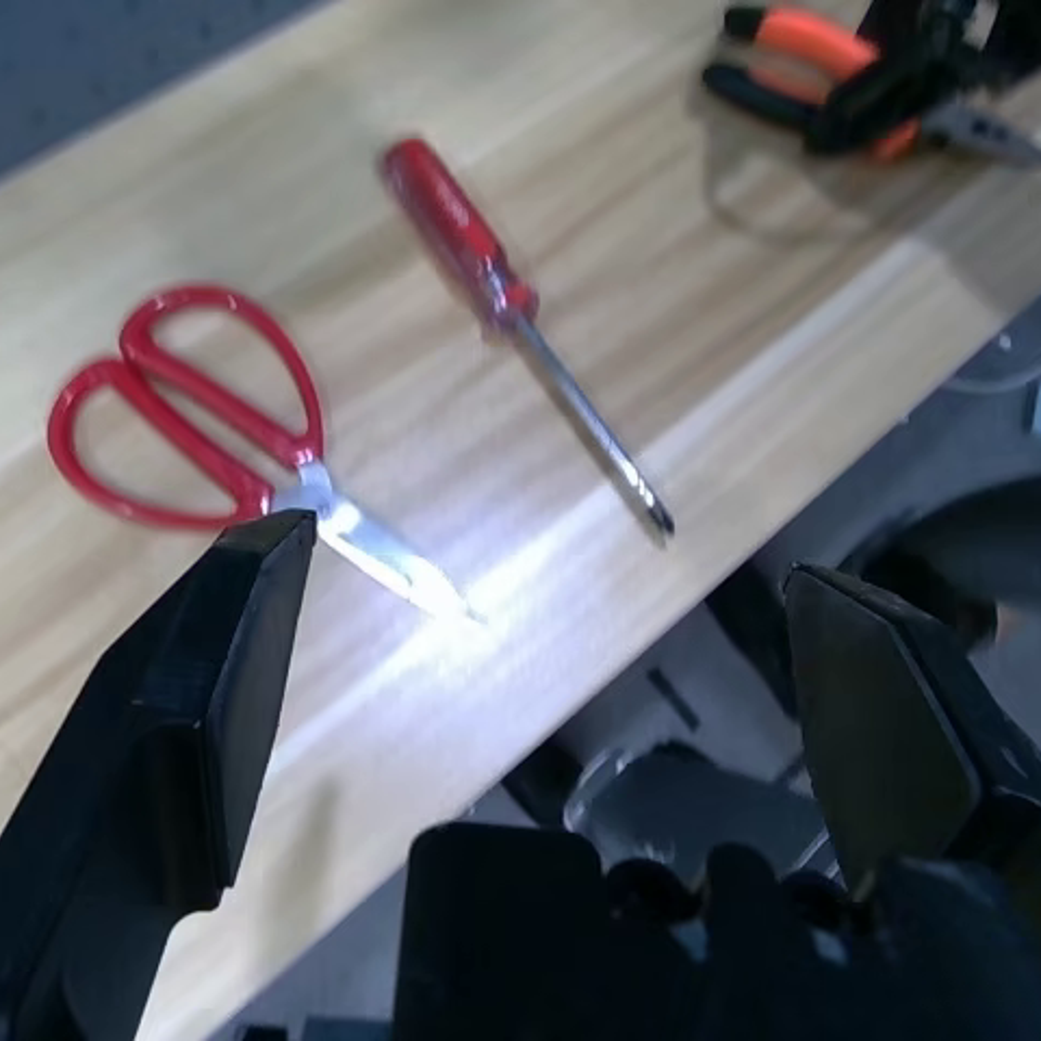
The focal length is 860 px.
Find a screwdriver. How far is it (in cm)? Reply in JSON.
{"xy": [454, 228], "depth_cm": 32.0}
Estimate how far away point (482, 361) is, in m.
0.323
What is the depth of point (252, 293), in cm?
33.2
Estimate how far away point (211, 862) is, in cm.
8.9
